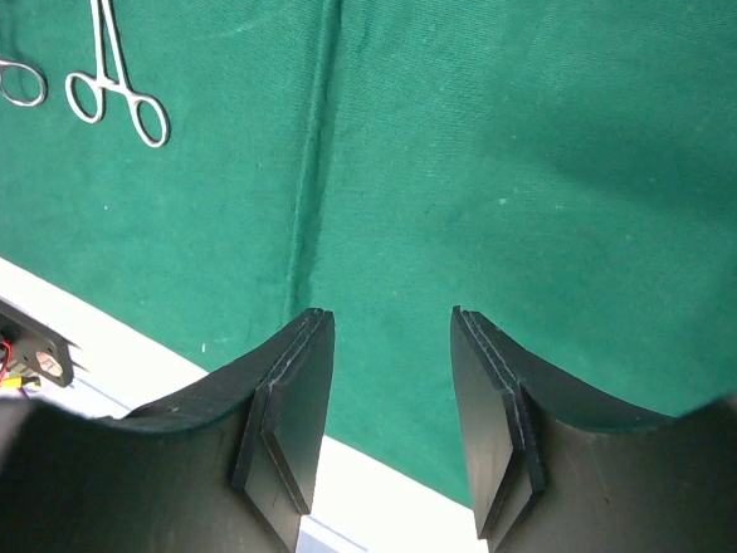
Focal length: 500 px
Query: Still short of the instrument at pixel 122,88 after the jaws advance 200 mm straight ahead? (Y/N)
Result: N.
Query: Camera view: the instrument at pixel 122,88 left or right of the gripper? Tell me briefly.
Result: Hmm, left.
